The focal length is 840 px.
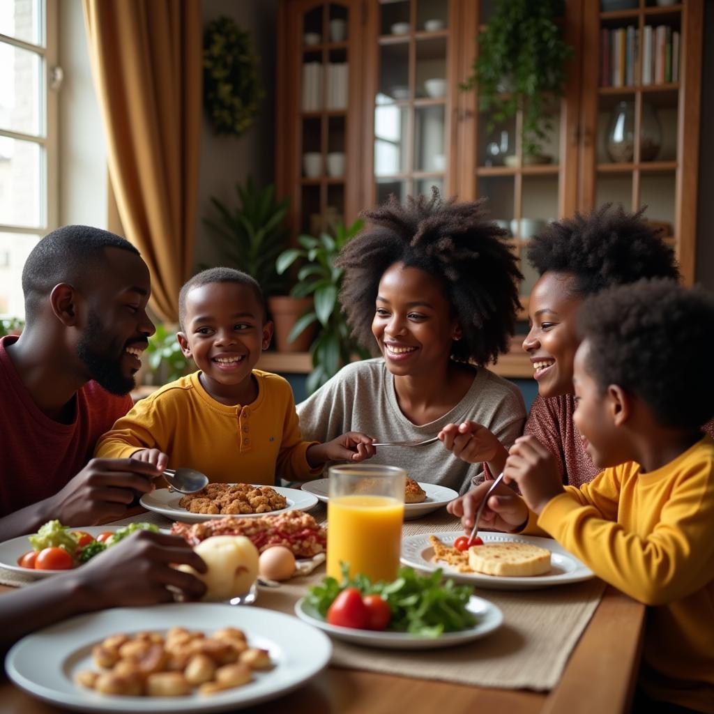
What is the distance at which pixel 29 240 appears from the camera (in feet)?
11.8

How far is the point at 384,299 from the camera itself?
214cm

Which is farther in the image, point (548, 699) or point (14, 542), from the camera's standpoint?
point (14, 542)

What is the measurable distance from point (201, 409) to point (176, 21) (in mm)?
2613

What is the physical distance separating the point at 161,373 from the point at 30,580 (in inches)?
118

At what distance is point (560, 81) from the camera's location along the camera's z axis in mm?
4078

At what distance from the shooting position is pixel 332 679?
0.87 metres

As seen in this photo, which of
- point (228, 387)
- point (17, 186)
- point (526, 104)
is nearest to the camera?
point (228, 387)

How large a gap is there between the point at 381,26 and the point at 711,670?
4.07 metres

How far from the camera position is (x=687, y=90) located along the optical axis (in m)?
3.98

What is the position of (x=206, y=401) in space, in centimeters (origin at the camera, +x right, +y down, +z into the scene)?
(-35, 10, 195)

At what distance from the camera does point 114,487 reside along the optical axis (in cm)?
140

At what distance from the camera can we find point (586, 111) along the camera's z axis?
13.6 feet

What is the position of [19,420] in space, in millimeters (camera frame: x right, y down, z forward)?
(-648, 121, 1612)

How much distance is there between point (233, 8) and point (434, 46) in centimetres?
112

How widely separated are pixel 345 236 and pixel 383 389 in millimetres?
2213

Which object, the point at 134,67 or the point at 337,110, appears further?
the point at 337,110

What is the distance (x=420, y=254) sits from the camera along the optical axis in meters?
2.14

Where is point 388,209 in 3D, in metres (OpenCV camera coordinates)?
(0.08, -0.39, 2.25)

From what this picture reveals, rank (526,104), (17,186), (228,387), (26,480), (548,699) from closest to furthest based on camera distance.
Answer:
(548,699), (26,480), (228,387), (17,186), (526,104)

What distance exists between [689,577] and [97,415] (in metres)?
1.24

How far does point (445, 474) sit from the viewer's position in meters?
2.07

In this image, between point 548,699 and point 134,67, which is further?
point 134,67
